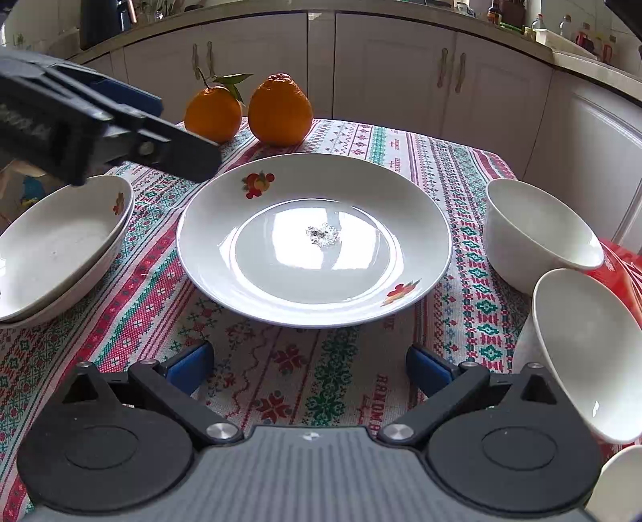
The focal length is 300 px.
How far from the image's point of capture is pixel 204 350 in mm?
123

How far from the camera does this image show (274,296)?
181 millimetres

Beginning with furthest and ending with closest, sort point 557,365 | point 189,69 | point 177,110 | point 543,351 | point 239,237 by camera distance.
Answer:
1. point 177,110
2. point 189,69
3. point 239,237
4. point 557,365
5. point 543,351

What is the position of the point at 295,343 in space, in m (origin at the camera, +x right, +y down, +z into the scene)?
(-0.008, 0.037, 0.160)

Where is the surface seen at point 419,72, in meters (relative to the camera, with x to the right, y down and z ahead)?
(0.345, -0.642, 0.741)

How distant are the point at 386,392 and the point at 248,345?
0.253ft

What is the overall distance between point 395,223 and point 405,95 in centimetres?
83.8

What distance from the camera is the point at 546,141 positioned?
2.332ft

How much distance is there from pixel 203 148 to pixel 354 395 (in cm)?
13.1

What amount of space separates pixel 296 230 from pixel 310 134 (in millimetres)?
218

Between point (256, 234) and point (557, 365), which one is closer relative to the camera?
point (557, 365)

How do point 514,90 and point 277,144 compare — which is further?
point 514,90

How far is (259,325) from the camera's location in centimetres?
16.8

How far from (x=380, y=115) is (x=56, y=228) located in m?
0.957

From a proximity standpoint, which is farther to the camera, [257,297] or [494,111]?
[494,111]

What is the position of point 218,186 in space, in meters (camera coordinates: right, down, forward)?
(-0.073, -0.070, 0.221)

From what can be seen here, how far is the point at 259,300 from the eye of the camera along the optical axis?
0.170 metres

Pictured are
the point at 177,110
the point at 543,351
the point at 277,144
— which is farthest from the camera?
the point at 177,110

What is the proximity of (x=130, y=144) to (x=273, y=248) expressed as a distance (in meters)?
0.147

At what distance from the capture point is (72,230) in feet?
0.745

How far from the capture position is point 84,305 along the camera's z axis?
17.1 cm

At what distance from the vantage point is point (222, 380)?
0.143 metres

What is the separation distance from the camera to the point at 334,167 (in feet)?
0.822
